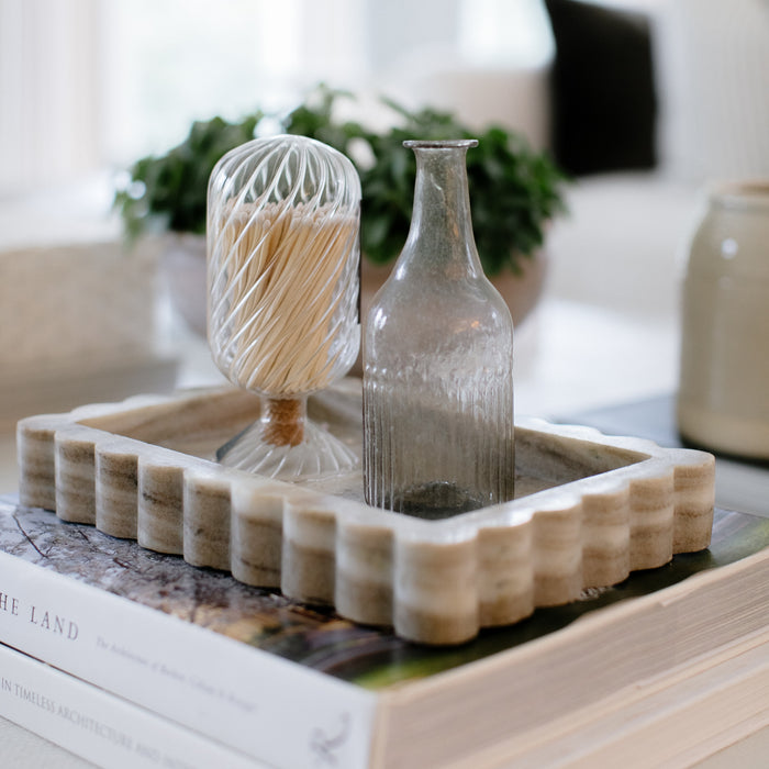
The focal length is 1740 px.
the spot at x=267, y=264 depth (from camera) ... 0.859 m
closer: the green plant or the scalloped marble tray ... the scalloped marble tray
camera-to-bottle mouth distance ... 0.802 m
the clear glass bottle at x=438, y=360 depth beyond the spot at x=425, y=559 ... 0.109 m
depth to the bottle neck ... 0.824 m
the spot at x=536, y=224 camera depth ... 1.309 m
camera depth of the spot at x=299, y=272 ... 0.859 m
